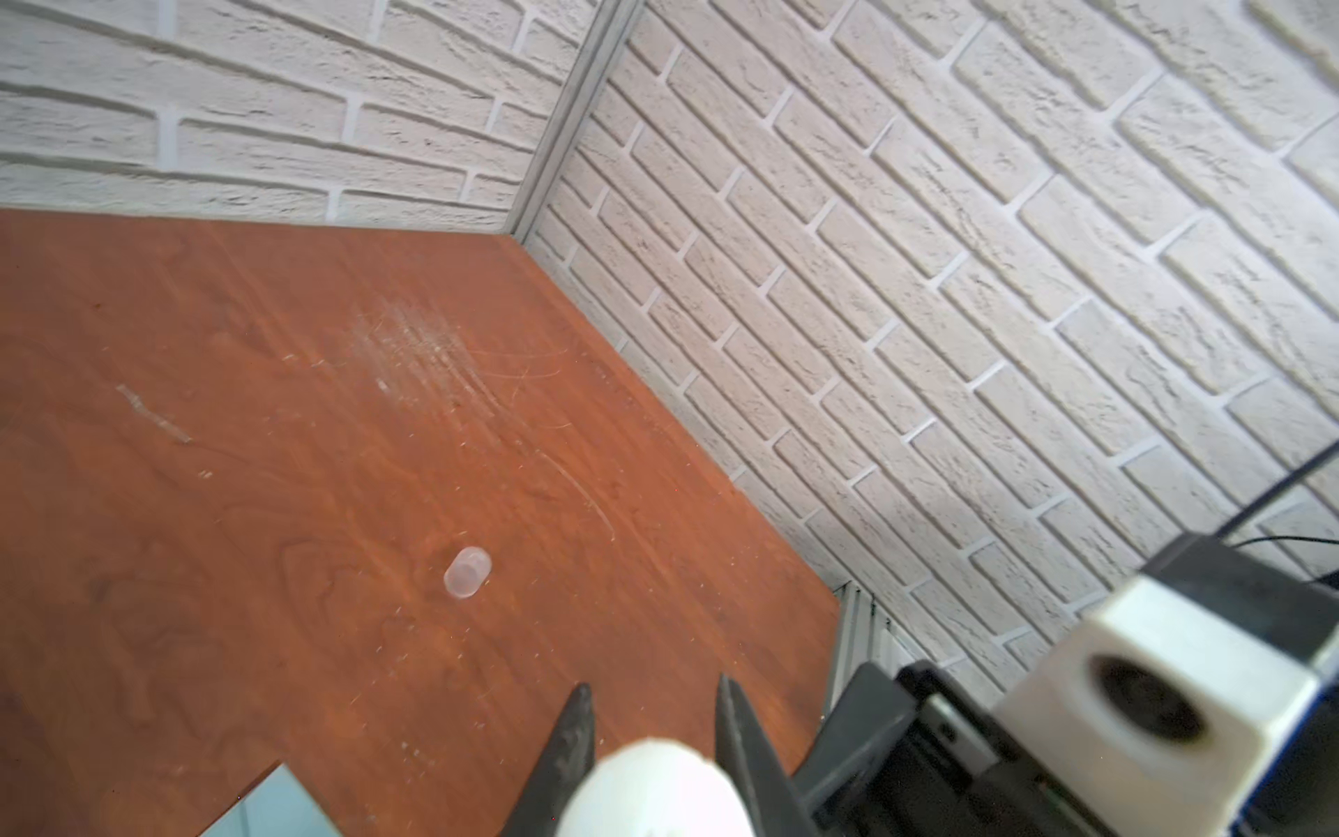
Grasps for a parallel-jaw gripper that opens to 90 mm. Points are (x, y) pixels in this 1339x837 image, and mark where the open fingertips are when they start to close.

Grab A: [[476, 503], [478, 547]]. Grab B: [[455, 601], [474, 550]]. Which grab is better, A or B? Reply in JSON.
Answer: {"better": "B", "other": "misses"}

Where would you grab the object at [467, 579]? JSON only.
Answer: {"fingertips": [[448, 552], [490, 593]]}

